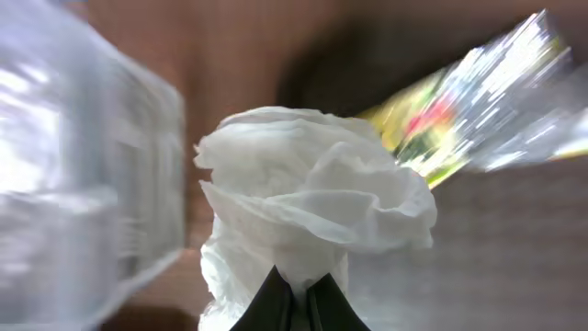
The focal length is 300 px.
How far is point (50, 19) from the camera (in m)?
0.19
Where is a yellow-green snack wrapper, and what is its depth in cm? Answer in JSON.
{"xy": [459, 101], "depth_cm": 15.9}
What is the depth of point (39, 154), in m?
0.19
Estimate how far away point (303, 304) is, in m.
0.07
